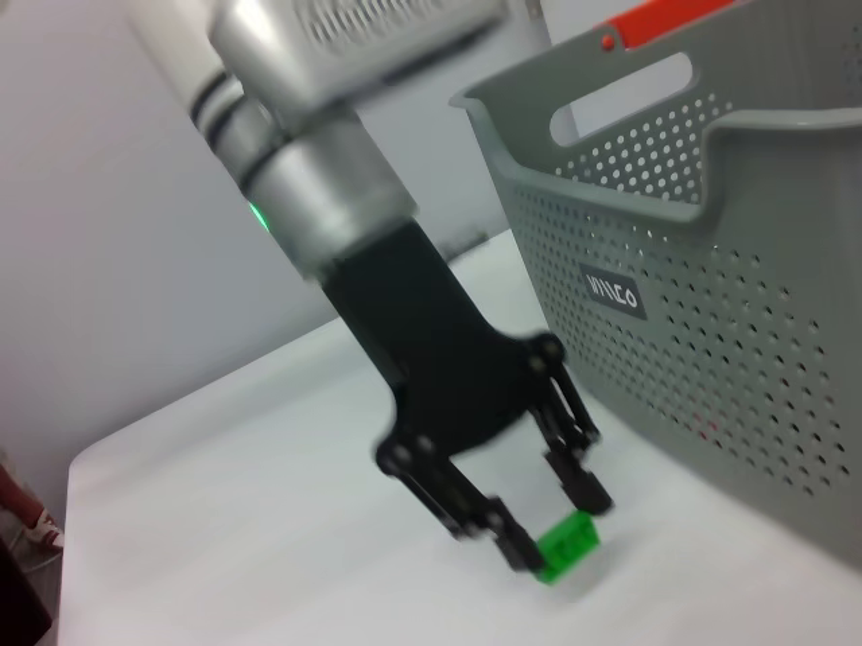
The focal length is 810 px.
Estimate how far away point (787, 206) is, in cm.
25.0
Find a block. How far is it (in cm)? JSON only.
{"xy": [566, 545], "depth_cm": 36.8}
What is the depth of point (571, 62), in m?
0.537
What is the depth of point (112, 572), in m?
0.560
